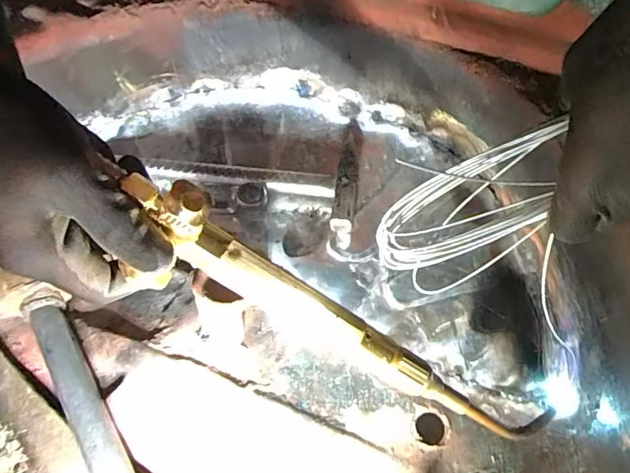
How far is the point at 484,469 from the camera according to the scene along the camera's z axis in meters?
0.361

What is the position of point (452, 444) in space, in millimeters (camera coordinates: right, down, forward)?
(114, 171, 374)

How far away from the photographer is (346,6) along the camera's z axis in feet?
1.487

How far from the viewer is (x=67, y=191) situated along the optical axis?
23.2cm

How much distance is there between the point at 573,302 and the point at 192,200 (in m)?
0.316

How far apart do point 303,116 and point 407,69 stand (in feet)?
0.441

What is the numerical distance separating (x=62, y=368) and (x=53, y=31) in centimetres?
31.3

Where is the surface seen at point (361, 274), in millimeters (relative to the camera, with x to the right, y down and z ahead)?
(45, 37, 442)

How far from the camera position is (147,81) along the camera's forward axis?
536mm

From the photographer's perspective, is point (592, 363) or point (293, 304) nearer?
point (592, 363)

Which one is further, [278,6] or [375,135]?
[375,135]

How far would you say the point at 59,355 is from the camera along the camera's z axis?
383 mm

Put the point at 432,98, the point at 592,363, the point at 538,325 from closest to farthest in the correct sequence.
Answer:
the point at 592,363
the point at 538,325
the point at 432,98

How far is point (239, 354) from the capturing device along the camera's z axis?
15.34 inches

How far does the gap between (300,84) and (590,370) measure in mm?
408

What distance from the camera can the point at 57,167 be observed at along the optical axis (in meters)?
0.226

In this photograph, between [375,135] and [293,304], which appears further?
[375,135]

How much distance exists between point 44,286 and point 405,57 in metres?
0.390

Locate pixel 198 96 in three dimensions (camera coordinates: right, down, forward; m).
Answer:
(-0.131, -0.159, 0.554)

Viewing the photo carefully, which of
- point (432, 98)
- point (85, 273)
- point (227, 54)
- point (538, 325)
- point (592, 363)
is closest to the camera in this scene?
point (85, 273)

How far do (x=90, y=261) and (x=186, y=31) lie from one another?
0.327 m

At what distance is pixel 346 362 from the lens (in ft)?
1.327

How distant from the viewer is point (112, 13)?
0.482 m
